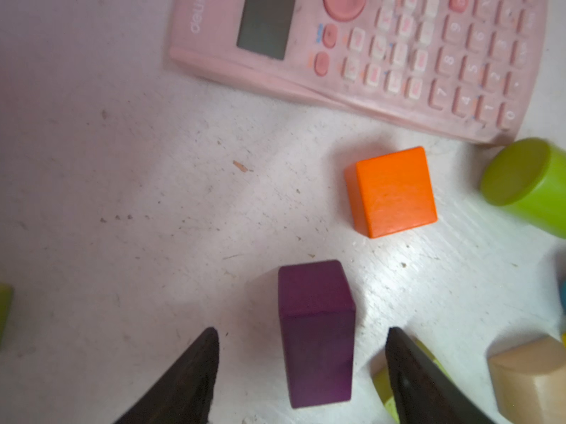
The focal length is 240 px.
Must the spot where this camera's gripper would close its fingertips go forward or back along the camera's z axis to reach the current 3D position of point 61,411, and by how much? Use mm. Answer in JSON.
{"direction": "forward", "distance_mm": 18}

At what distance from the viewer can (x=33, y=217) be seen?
0.11m

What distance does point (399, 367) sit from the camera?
3.16 inches

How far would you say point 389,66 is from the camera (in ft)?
0.30

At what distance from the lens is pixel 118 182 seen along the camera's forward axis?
108mm

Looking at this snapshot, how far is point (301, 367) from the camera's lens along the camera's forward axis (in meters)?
0.10

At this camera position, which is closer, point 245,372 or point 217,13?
point 217,13

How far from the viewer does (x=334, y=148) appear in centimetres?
10.6

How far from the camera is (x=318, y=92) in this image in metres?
0.09

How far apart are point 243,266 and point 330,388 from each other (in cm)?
6.2

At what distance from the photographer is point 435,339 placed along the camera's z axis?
0.360ft

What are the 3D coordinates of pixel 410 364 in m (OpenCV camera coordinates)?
(0.041, 0.045, 0.073)

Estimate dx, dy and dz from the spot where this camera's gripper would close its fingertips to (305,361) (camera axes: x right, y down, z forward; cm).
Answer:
(0.2, 0.8, 0.2)

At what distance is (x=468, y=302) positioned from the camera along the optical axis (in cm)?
10.9

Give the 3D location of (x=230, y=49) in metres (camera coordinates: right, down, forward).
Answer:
(-0.019, -0.057, 0.090)

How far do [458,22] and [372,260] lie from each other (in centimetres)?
10.0

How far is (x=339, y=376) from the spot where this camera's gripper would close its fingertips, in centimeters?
2.3

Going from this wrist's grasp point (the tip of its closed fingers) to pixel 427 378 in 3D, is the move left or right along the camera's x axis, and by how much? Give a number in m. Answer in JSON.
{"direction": "right", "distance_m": 0.033}

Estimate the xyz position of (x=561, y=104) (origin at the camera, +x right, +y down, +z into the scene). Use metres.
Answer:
(0.135, -0.049, 0.103)

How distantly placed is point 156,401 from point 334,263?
0.07m

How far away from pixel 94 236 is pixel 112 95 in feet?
0.19

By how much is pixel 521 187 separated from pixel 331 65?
0.282ft

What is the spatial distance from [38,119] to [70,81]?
0.02 metres
